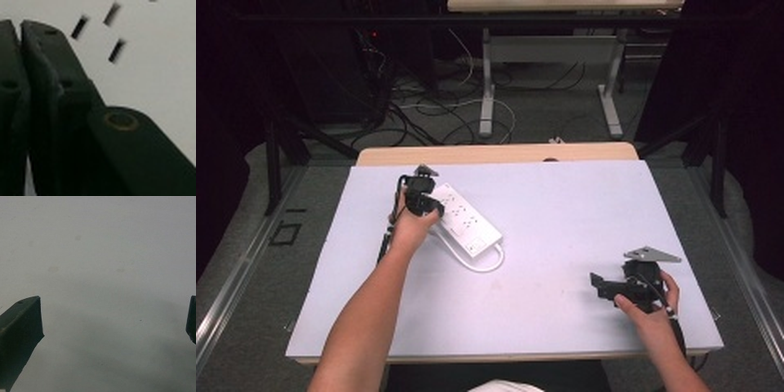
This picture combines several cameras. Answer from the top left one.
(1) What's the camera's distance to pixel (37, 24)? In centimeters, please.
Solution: Looks like 10.3 cm.
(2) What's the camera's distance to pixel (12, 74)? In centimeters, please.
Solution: Looks like 7.9 cm.
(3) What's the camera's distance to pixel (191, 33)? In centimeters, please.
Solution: Looks like 13.5 cm.
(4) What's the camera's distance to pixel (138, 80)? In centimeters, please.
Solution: Looks like 12.6 cm.
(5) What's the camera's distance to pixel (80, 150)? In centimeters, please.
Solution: Looks like 7.9 cm.
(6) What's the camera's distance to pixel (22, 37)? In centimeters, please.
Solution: Looks like 9.8 cm.
